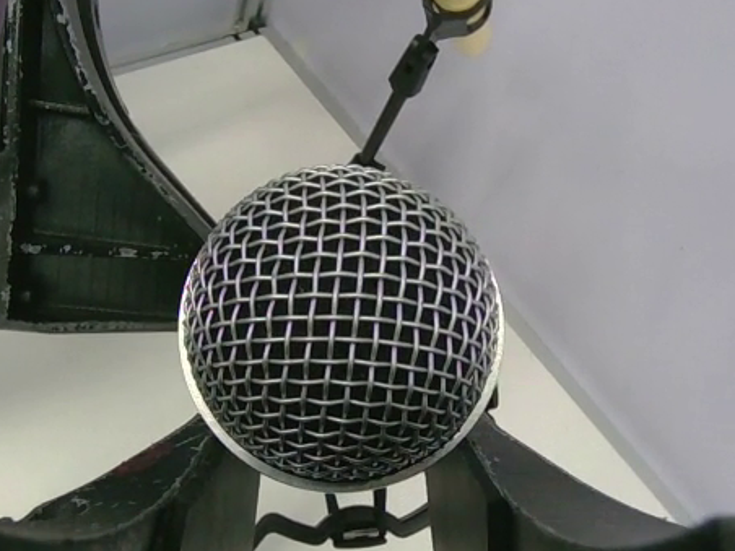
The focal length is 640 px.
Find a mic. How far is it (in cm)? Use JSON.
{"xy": [342, 309], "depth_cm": 9.4}
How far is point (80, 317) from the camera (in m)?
0.19
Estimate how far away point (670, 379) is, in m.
0.61
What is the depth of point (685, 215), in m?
0.53
